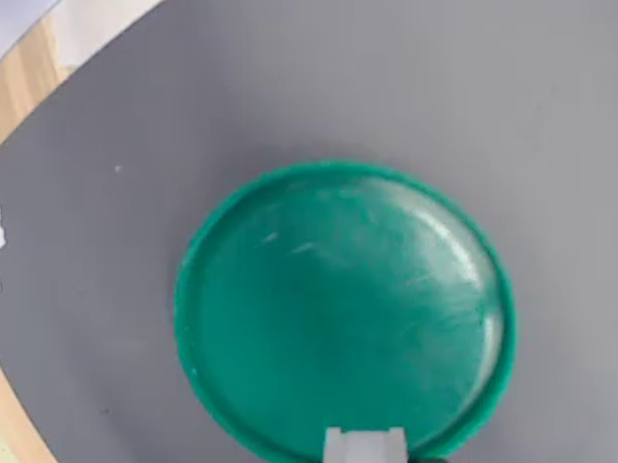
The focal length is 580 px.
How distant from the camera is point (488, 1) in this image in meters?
0.13

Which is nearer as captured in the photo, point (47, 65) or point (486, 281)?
point (486, 281)

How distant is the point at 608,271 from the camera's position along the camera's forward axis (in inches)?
4.90

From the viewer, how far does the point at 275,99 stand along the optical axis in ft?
0.46

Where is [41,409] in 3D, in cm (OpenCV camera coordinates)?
(-10.5, 7.3, 17.3)

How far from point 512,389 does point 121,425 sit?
4.76 inches

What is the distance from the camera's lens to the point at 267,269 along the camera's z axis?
5.55 inches

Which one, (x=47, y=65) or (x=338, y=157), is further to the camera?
(x=47, y=65)

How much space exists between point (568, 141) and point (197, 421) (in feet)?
0.42

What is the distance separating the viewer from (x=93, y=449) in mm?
168

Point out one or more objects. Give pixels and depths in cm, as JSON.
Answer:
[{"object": "green lid", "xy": [346, 311], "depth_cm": 13.7}]

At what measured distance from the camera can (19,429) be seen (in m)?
0.18

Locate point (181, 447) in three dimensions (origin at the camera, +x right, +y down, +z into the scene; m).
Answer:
(-0.041, 0.070, 0.157)

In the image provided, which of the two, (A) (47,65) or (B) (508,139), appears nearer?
(B) (508,139)

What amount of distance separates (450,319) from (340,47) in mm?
72

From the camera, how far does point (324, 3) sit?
0.14 meters

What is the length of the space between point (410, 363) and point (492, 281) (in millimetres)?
28

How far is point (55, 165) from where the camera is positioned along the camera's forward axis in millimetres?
159
